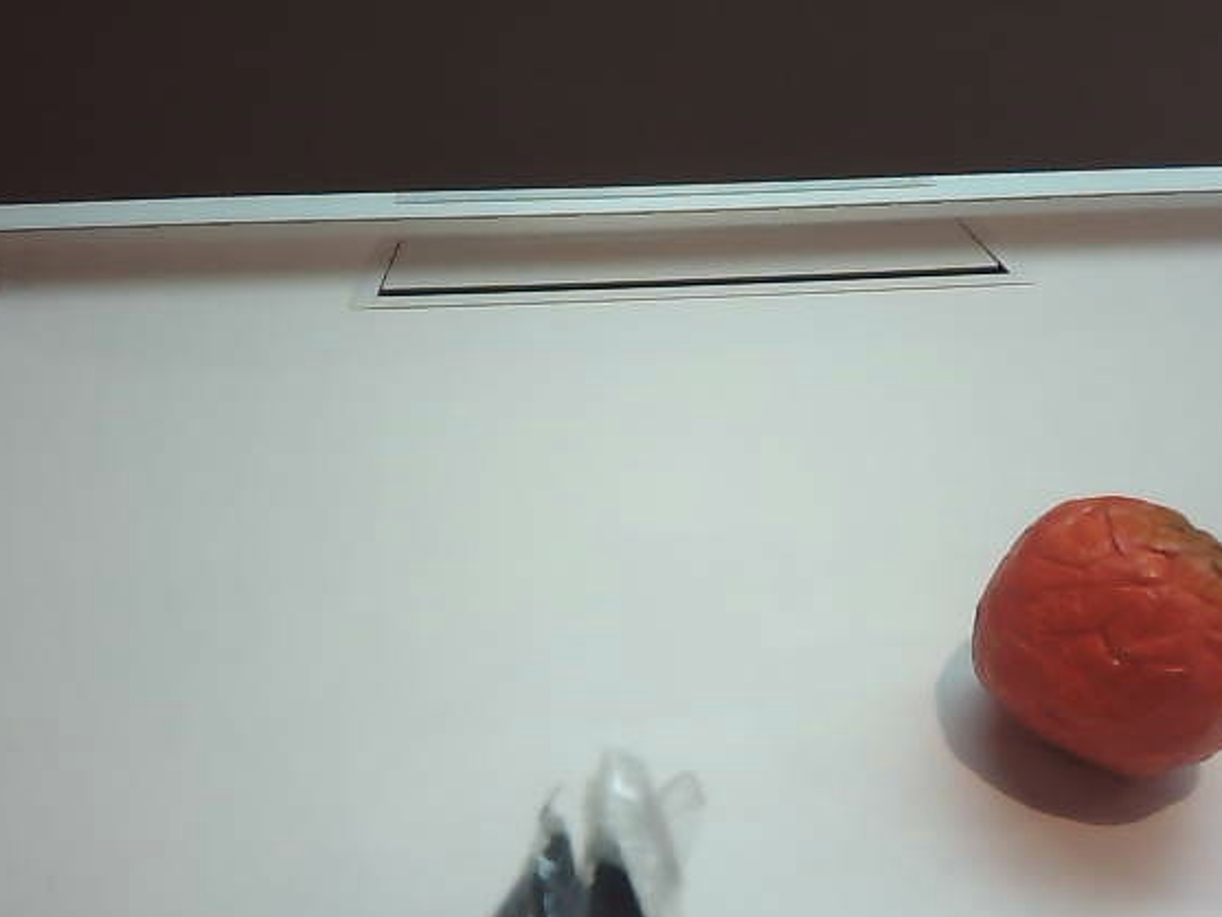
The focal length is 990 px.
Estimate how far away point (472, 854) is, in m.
0.264
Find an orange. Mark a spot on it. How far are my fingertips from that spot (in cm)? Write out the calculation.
Where the fingertips would meet: pixel (577, 873), depth ≈ 9.5 cm
Orange: pixel (1122, 630), depth ≈ 24.4 cm
Ahead = object depth - fingertip depth = 24.4 - 9.5 = 14.9 cm
Right of the fingertips ≈ 11.8 cm
Down from the fingertips ≈ 0.0 cm
Distance = sqrt(ahead^2 + right^2 + down^2) = sqrt(14.9^2 + 11.8^2 + 0.0^2) = 19.0 cm
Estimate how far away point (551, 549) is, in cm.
37.5
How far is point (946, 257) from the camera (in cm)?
62.3
